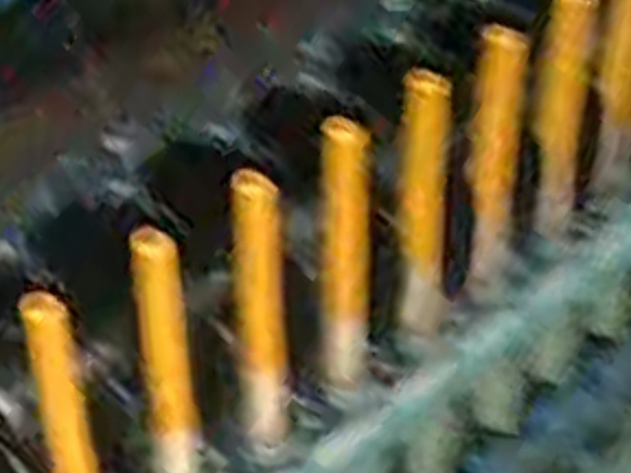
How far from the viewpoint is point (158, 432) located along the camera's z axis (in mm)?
746

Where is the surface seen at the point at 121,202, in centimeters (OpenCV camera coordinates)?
(-9.9, -1.7, 66.4)

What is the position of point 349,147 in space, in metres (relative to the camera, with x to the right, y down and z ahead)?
(0.019, -0.050, 0.742)

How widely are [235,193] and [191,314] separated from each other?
0.07 metres

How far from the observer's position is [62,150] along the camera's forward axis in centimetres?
63.5

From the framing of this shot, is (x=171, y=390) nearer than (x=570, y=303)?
Yes

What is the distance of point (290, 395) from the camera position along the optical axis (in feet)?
2.63

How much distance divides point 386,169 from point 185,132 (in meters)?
0.16

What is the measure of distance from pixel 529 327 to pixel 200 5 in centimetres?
41.2

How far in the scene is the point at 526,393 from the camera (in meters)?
0.98

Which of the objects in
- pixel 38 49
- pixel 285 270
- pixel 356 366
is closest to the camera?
pixel 38 49

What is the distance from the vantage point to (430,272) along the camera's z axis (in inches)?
33.81

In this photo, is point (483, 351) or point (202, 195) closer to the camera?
point (202, 195)

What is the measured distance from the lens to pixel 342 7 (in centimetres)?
73.1

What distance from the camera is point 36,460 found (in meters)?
0.67

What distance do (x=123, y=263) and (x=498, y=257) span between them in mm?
319

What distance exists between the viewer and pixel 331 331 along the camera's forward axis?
0.81 metres

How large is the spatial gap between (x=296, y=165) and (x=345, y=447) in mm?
224

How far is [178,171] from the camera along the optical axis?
682 mm

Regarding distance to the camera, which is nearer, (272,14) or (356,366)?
(272,14)

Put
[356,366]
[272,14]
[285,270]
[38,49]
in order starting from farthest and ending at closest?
[356,366], [285,270], [272,14], [38,49]

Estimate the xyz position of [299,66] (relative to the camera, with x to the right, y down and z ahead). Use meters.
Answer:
(-0.009, -0.091, 0.703)

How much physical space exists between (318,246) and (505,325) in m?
0.23
